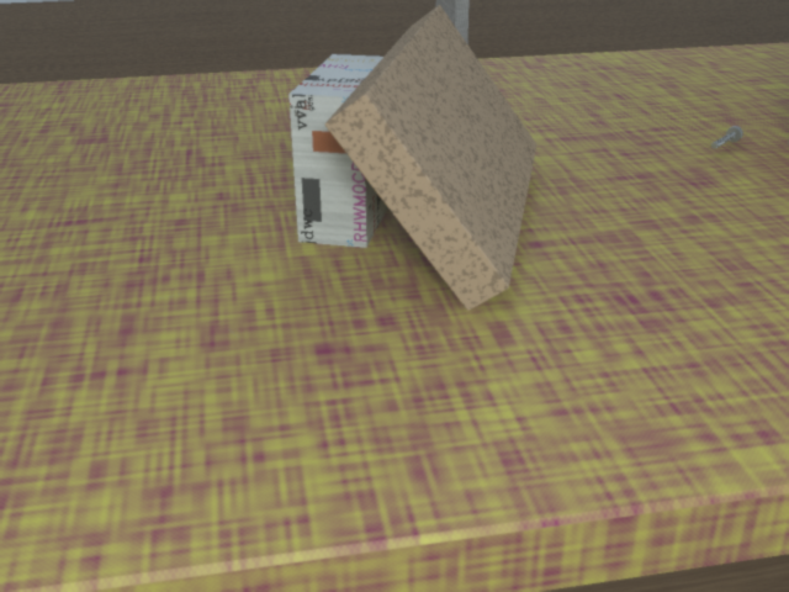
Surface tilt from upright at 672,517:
0 deg
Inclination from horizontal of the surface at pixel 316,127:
90 deg
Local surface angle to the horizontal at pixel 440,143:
53 deg
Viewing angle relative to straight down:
62 deg
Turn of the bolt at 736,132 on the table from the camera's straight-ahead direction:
42 deg
